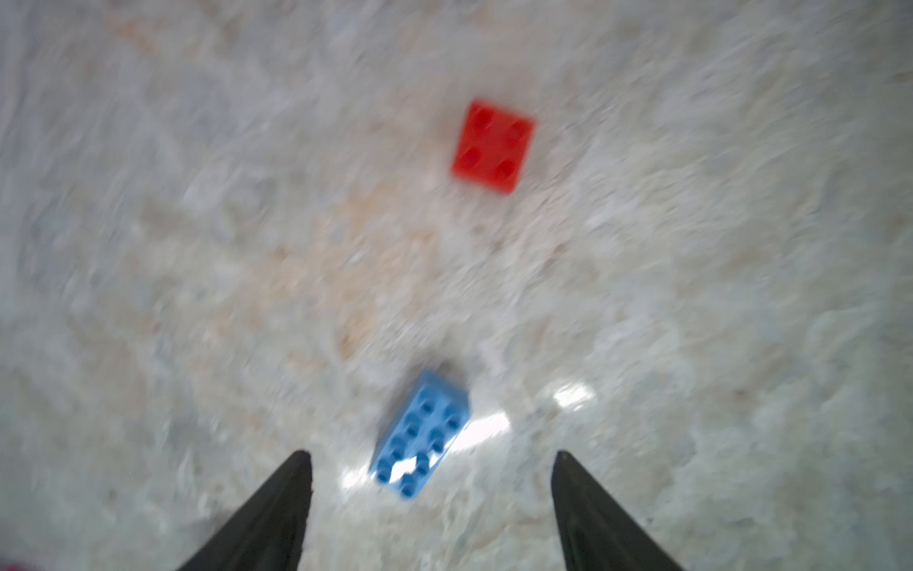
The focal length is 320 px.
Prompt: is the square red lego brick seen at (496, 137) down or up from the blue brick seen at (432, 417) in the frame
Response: Up.

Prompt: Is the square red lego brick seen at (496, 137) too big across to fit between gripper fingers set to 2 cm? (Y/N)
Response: Y.

